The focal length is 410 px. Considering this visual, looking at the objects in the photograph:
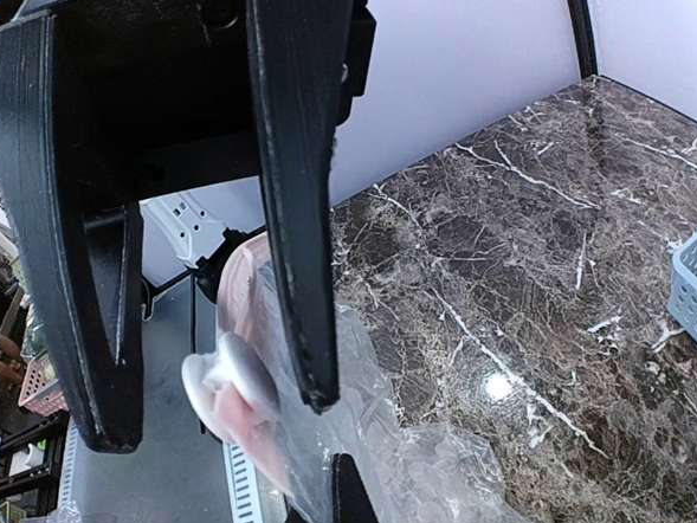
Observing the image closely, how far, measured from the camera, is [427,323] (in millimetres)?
454

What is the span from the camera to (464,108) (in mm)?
681

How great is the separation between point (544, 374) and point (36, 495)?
33.11 inches

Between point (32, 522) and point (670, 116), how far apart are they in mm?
1243

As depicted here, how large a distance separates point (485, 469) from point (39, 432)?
781 millimetres

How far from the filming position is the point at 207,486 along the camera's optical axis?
411 mm

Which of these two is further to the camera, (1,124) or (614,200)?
(614,200)

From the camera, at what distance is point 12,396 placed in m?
2.237

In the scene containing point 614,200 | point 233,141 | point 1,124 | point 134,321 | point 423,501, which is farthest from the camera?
point 614,200

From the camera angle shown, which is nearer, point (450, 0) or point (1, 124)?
point (1, 124)

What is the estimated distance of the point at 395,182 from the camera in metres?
0.663

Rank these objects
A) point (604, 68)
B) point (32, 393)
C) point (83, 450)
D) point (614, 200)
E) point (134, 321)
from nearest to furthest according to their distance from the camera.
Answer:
point (134, 321), point (614, 200), point (83, 450), point (32, 393), point (604, 68)

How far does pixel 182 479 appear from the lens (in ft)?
1.407

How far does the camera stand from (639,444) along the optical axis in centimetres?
26.7

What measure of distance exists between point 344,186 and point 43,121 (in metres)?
0.672

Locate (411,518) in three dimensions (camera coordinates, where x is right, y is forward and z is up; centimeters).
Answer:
(5.7, 30.5, -22.6)

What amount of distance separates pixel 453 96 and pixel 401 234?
0.292 m

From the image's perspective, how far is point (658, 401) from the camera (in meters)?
0.281

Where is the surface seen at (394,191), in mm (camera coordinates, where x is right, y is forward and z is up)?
(75, 650, 114)

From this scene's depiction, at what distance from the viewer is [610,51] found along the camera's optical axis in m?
0.600

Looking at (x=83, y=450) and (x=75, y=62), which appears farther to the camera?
(x=83, y=450)

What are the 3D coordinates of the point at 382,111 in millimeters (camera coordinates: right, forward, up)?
(59, 648, 251)

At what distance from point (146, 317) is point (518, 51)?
0.865 metres
